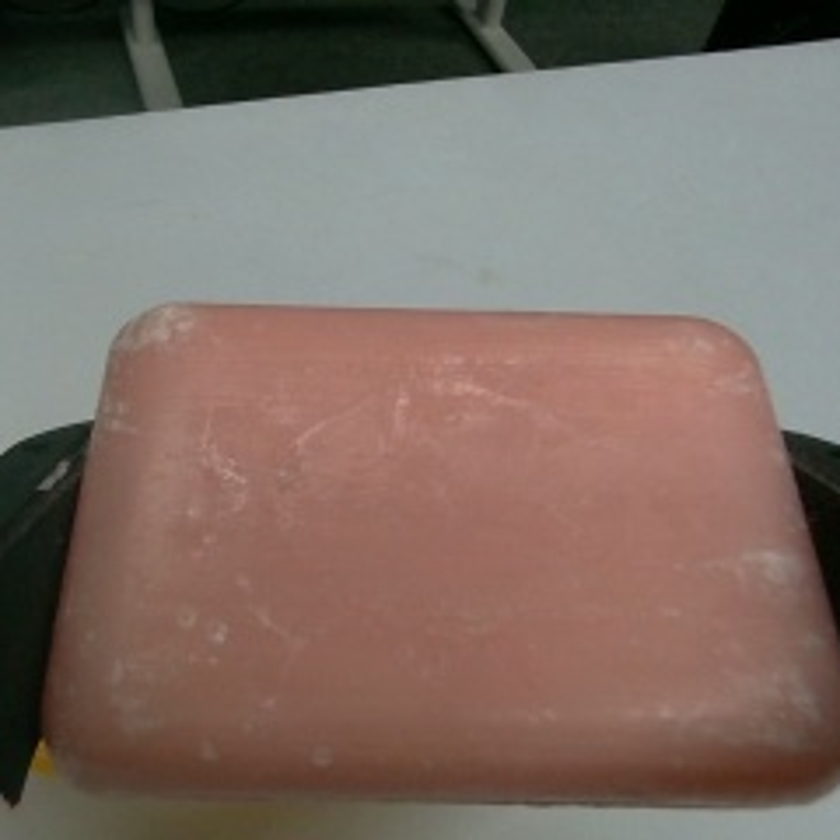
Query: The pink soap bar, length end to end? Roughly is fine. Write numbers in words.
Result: seventy-three millimetres
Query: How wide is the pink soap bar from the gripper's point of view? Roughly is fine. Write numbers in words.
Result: fifty millimetres
